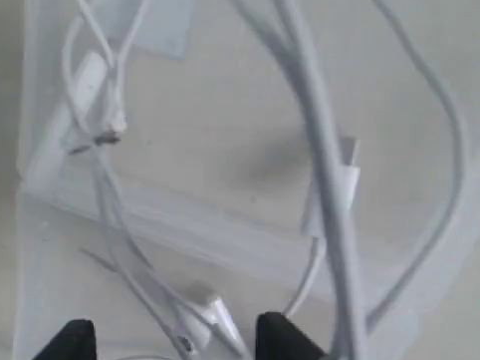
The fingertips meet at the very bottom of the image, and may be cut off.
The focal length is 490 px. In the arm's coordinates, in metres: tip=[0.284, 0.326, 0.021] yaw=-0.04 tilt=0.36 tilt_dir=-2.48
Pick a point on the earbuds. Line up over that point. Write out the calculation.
Earbuds: at (209, 310)
Spot straight below the gripper: (208, 255)
Offset right in the picture ≈ 0.003 m
Offset up in the picture ≈ -0.023 m
Picture right, in the arm's axes = (cos(yaw), sin(yaw)) = (cos(-0.04), sin(-0.04)) = (0.999, -0.040)
Picture up, in the arm's axes = (-sin(yaw), cos(yaw)) = (0.040, 0.999)
Move = offset right × picture right + offset up × picture up = 0.003 × (0.999, -0.040) + (-0.023) × (0.040, 0.999) = (0.002, -0.023) m
New position = tip + move = (0.284, 0.326) + (0.002, -0.023) = (0.286, 0.303) m
Length of the move = √(0.002² + (-0.023)²) = 0.023 m
Already lined up (within 0.02 m)? 0.023 ≥ 0.02, so no
